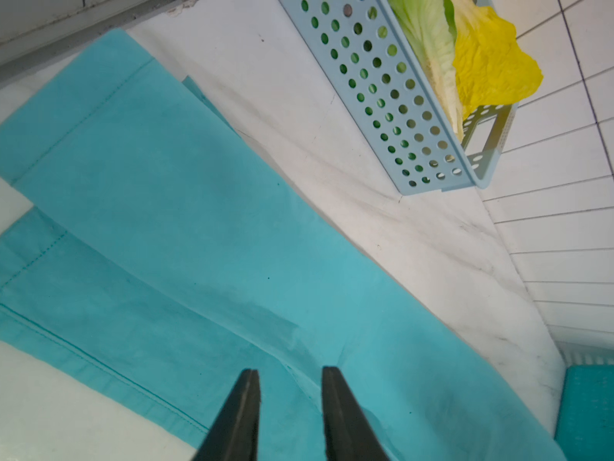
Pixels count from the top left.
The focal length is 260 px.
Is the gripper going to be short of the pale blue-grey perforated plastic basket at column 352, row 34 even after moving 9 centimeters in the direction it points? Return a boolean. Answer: true
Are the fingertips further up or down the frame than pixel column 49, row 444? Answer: up
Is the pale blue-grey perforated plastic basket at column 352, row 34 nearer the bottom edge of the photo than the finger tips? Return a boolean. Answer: false
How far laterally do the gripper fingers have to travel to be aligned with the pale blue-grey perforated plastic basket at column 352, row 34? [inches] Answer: right by 2.3 inches
